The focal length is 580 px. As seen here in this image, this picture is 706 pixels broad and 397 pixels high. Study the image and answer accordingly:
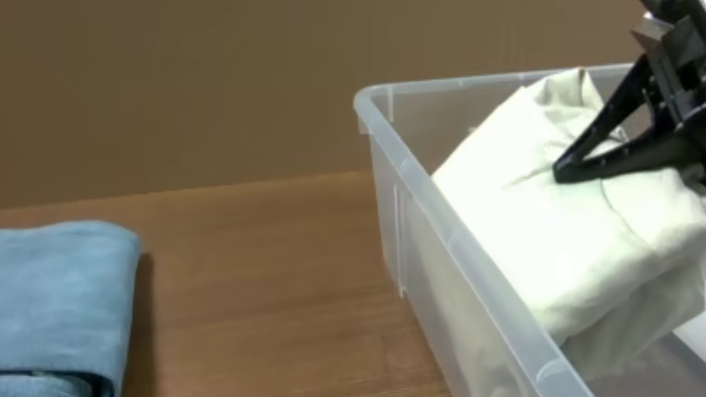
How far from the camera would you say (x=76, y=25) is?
0.524 m

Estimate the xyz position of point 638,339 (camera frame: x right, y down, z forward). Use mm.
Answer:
(146, 72, 289)

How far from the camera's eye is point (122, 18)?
52.9cm

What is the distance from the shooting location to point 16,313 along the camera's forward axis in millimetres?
345

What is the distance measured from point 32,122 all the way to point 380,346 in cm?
41.4

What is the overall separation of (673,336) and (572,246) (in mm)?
149

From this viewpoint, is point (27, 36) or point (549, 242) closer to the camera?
point (549, 242)

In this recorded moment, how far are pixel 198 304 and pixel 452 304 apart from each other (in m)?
0.216

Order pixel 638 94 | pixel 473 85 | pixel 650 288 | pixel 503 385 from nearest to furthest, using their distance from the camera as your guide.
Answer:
pixel 503 385 < pixel 650 288 < pixel 638 94 < pixel 473 85

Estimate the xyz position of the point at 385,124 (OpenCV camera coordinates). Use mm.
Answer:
(21, -47, 368)

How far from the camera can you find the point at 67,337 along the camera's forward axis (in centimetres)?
32.0

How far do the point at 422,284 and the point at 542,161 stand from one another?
0.101 metres

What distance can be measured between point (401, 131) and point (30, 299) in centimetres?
28.1

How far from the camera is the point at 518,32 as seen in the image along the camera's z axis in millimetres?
597

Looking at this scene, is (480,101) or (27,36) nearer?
(480,101)

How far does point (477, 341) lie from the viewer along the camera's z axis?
25.5 cm

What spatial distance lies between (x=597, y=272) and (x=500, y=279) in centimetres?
6.0

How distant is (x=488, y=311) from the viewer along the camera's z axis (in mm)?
215

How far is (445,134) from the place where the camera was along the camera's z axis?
17.80 inches

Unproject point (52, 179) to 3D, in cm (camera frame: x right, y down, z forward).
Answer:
(-30.7, -1.9, 58.3)

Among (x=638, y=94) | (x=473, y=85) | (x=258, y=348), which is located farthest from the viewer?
(x=473, y=85)

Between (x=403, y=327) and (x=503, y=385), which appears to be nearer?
(x=503, y=385)

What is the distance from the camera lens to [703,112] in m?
0.254
